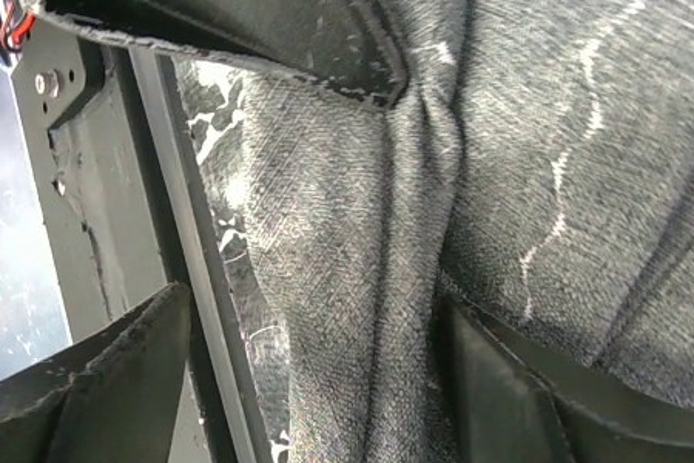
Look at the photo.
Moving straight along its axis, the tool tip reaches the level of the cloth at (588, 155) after 0.8 cm.
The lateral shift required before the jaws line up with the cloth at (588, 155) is 5.7 cm right.
